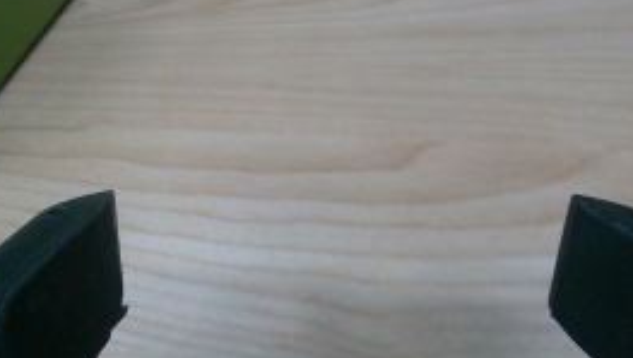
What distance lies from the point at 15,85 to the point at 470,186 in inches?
7.97

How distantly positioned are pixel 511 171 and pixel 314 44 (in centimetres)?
10.1

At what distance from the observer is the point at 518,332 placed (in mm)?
136

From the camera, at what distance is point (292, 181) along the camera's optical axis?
177 millimetres

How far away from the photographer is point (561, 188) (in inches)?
6.46

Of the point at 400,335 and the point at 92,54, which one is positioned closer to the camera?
the point at 400,335

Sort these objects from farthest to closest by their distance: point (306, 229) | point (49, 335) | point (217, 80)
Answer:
1. point (217, 80)
2. point (306, 229)
3. point (49, 335)

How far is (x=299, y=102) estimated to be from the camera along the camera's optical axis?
0.203 metres

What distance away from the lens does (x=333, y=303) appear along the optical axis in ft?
0.478

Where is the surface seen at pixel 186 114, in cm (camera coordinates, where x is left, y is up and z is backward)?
(5.2, 2.6, -20.5)

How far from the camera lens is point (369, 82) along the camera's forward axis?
0.206 meters

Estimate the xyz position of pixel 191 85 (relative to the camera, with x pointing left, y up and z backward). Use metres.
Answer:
(0.053, 0.039, -0.217)

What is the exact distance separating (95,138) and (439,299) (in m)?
0.143

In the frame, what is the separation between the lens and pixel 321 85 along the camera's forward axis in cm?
20.8

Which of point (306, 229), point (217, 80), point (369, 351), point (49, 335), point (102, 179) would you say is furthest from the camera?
point (217, 80)

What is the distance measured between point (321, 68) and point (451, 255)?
99mm

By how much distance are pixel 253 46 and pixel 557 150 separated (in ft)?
0.422

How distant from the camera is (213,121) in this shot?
201 millimetres

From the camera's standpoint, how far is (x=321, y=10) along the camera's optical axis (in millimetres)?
243

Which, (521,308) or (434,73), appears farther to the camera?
(434,73)

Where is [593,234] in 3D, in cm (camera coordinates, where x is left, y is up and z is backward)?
(-4.4, -0.9, -8.5)

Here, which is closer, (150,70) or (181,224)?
(181,224)

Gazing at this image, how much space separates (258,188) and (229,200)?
0.035 feet
